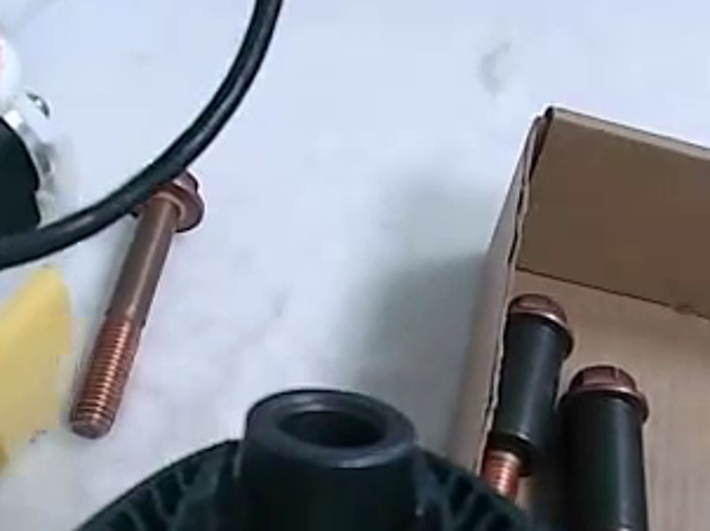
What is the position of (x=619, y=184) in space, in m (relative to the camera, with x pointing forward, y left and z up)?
(0.263, -0.065, 0.020)

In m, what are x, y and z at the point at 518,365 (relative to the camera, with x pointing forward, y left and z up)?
(0.246, -0.038, -0.023)

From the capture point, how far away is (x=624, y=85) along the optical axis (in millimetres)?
382

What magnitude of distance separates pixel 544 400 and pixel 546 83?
16.3 cm

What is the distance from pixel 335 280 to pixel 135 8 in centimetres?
15.1

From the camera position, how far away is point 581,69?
0.384 meters

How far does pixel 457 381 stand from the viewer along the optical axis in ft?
0.880

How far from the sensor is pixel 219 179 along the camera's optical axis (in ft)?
1.001

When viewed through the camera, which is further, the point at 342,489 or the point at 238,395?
the point at 238,395

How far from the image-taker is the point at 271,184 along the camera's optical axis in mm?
308

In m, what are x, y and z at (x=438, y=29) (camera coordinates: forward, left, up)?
(0.386, -0.030, 0.085)

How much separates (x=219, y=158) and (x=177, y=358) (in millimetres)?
76

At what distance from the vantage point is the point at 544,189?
26.8cm

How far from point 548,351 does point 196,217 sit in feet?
0.335

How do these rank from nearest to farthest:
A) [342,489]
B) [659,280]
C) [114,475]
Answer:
[342,489], [114,475], [659,280]

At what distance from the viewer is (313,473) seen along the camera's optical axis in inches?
4.47

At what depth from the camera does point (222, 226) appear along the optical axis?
29.2 cm

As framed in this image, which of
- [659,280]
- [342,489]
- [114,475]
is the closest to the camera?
[342,489]

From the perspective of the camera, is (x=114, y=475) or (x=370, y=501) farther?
(x=114, y=475)

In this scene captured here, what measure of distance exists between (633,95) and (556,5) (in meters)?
0.058

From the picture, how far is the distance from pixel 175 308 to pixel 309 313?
0.034 metres

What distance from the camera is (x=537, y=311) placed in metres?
0.256
